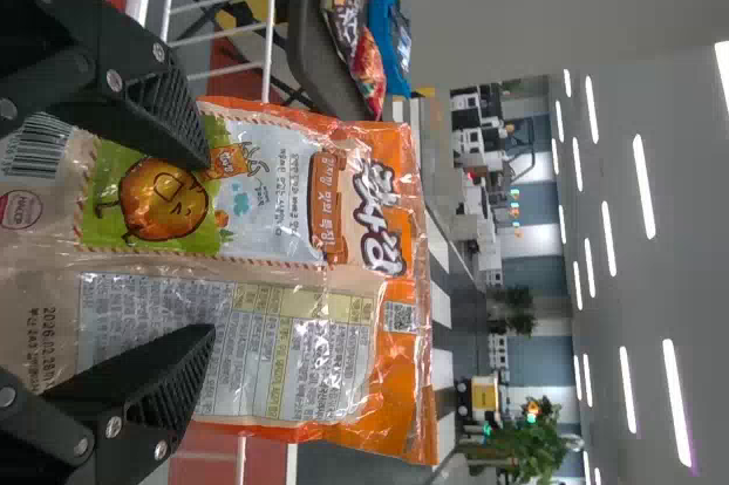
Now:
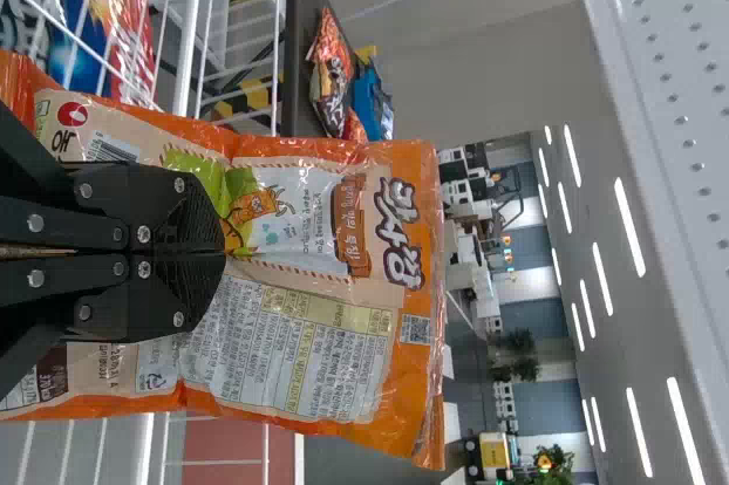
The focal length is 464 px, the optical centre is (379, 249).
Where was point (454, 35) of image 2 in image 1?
out of view
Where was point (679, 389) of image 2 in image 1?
[674, 351]
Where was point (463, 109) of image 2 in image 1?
[486, 43]
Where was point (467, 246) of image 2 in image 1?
[474, 197]
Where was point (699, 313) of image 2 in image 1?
out of view
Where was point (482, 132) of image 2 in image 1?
[501, 71]
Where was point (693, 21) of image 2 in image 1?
out of view
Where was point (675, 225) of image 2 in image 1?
out of view
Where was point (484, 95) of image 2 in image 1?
[510, 28]
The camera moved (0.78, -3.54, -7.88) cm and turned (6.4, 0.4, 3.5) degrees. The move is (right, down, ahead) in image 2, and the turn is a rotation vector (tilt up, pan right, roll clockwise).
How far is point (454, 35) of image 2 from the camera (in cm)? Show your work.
In image 1: out of view, so can't triangulate
Depth by eye ≈ 178.8 cm
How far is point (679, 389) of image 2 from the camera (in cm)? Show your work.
In image 1: (674, 351)
Lens distortion: small
Corrected for the turn = (674, 351) rotated by (-6.4, -0.4, -3.5) degrees = (685, 387)
Disparity in x = 685 − 679 = 6 px, too small to triangulate
Depth by eye ≈ 403.3 cm
